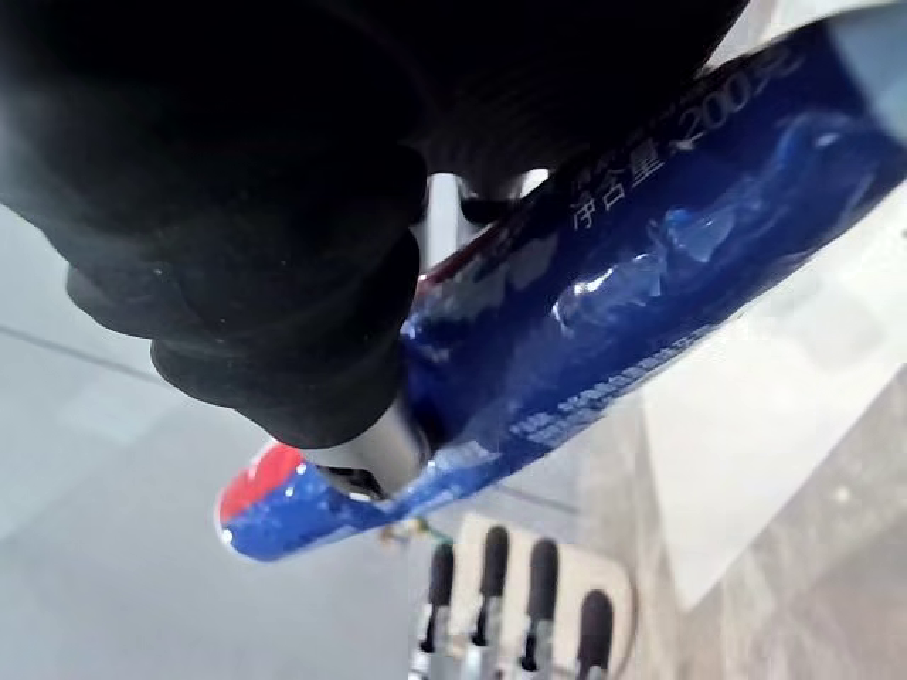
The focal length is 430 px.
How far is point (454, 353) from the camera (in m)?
0.096
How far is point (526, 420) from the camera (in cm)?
9.6
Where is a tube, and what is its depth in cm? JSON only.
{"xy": [595, 313], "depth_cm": 7.8}
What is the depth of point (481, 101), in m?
0.063
